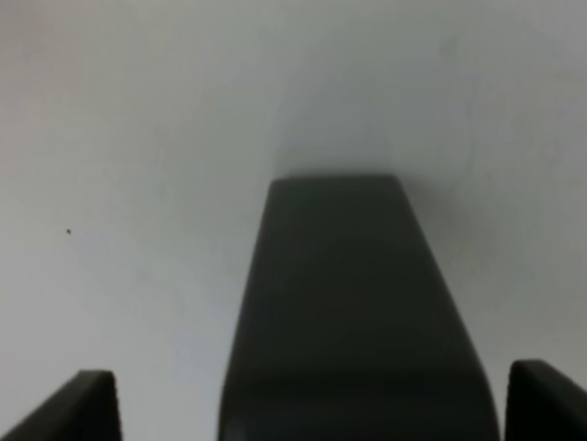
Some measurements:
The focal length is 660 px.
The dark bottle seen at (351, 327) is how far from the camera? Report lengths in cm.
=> 9.0cm
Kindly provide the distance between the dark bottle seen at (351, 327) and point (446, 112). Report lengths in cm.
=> 8.7cm
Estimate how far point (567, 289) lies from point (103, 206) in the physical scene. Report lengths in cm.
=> 12.3cm
